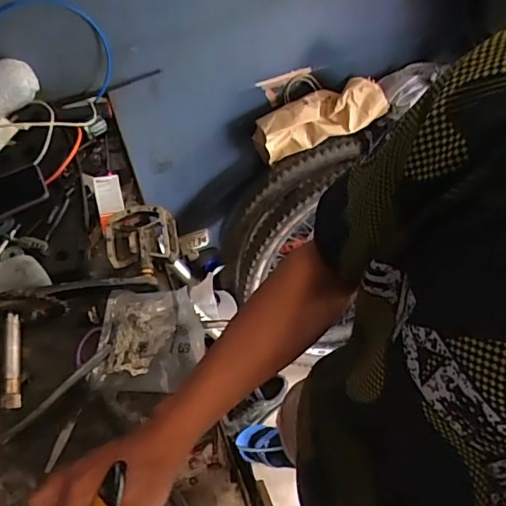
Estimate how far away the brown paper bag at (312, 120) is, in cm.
110.0
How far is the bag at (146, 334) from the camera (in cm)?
65.0
